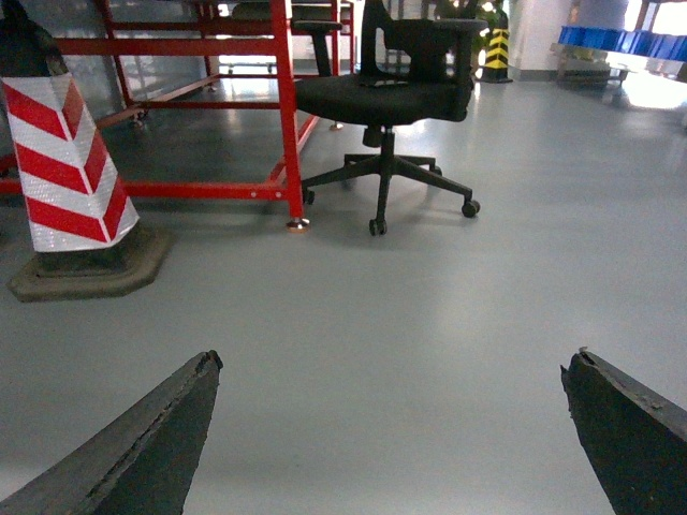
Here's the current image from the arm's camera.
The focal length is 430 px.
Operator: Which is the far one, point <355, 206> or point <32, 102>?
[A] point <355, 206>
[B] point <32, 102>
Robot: [A]
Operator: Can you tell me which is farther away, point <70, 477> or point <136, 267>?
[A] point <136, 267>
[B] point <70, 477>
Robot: [A]
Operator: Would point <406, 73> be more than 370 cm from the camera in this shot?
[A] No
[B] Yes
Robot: [A]
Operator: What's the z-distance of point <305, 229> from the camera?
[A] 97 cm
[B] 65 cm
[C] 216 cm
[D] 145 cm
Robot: [D]
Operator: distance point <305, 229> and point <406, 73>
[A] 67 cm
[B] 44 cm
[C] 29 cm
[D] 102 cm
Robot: [A]
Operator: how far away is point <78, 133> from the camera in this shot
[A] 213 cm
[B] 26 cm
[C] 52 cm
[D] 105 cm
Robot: [D]
